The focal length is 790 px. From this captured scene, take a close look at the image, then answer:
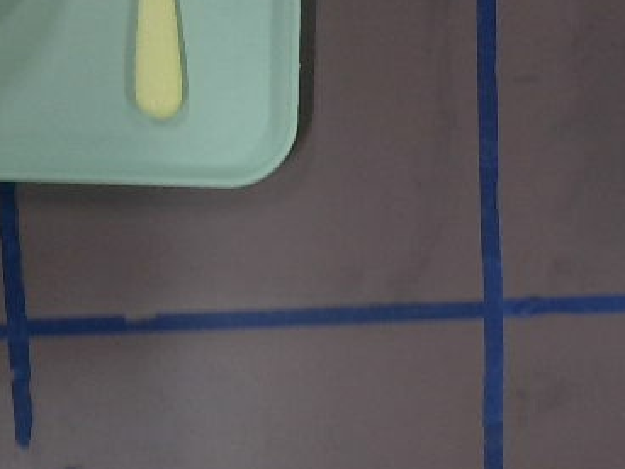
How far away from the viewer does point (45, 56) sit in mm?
392

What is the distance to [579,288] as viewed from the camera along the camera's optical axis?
39.3 centimetres

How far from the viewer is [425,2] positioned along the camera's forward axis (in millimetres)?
381

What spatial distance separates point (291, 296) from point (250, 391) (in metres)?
0.054

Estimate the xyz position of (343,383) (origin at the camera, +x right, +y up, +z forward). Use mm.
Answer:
(16, -76, 406)

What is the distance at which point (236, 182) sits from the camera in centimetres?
38.4

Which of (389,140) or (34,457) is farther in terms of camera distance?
(34,457)

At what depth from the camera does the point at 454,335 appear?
1.311 ft

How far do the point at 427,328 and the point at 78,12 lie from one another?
22.9 centimetres

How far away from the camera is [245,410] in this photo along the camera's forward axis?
410mm

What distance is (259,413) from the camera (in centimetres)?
41.0

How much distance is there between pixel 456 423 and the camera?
405 millimetres

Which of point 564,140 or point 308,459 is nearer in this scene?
point 564,140

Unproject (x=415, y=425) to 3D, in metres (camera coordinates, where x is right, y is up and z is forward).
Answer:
(0.053, -0.099, 0.406)

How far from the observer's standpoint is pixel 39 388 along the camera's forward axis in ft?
1.357

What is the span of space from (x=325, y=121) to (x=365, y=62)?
0.115 ft

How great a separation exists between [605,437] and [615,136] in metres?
0.158

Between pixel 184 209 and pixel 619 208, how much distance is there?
8.60 inches

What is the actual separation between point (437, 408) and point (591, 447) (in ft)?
0.280

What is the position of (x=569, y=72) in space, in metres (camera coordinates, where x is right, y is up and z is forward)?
(0.127, 0.081, 0.381)
